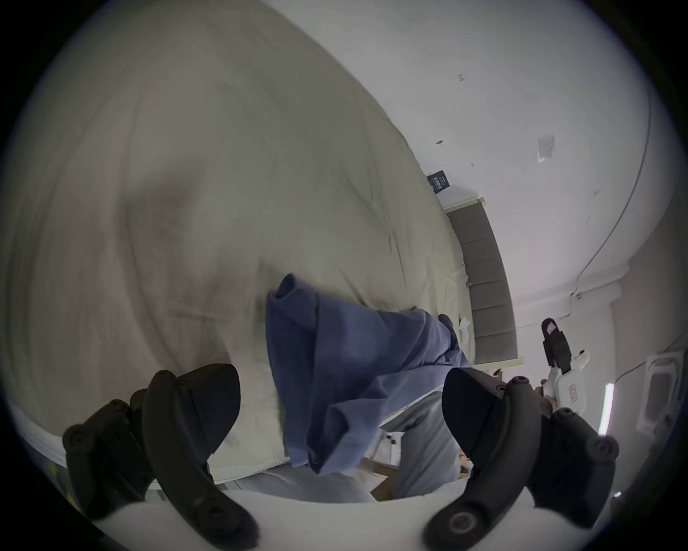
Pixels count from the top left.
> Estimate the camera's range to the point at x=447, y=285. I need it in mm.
727mm
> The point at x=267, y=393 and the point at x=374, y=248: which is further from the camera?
the point at x=374, y=248
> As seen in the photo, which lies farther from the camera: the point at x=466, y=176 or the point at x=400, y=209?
the point at x=466, y=176
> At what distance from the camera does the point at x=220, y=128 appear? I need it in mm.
120mm
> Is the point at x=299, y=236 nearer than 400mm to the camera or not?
yes
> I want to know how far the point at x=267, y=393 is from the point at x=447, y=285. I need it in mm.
762mm
